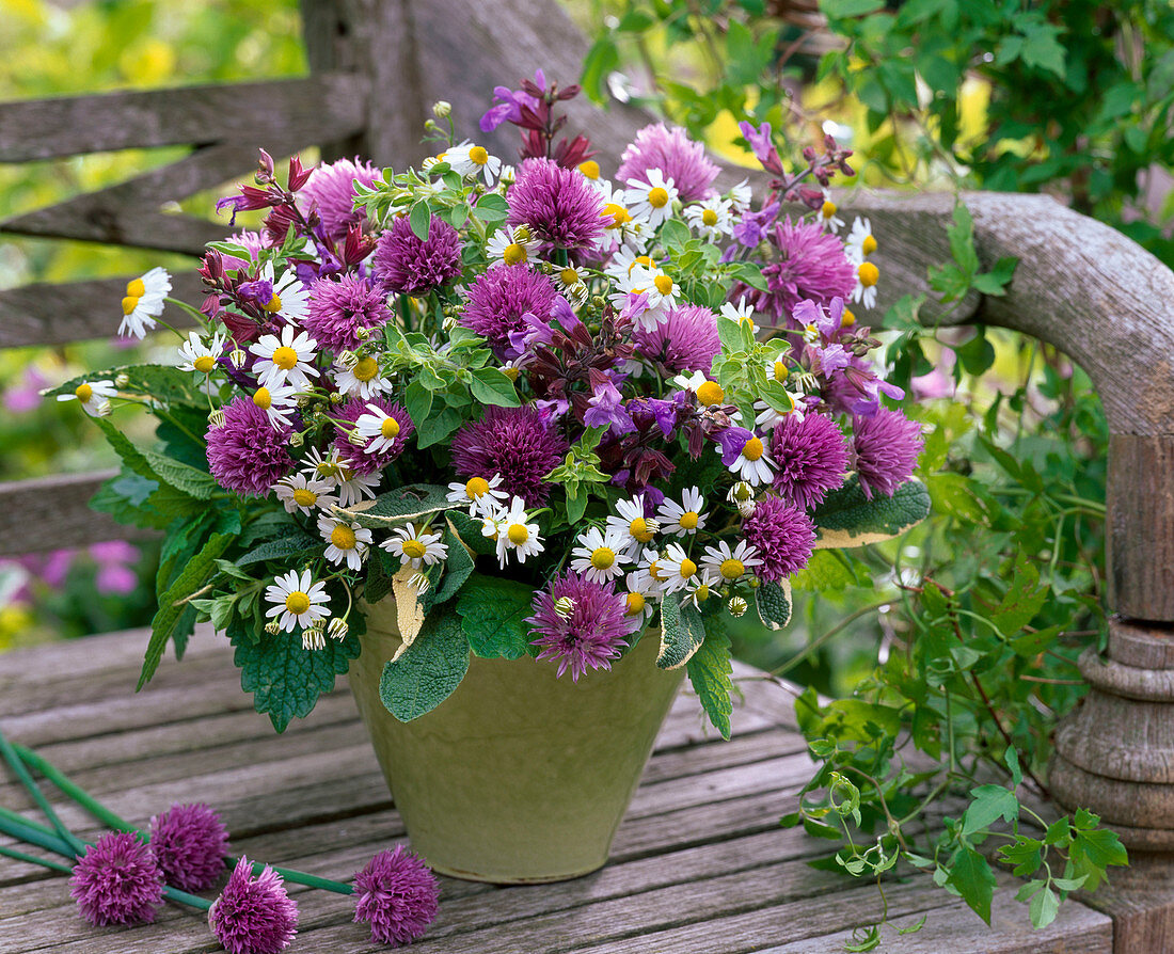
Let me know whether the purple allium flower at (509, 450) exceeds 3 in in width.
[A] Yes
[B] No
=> B
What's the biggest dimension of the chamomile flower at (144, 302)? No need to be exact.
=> 1 in
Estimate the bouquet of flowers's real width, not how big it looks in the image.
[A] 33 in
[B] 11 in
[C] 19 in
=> B
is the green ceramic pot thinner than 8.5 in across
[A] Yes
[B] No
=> A
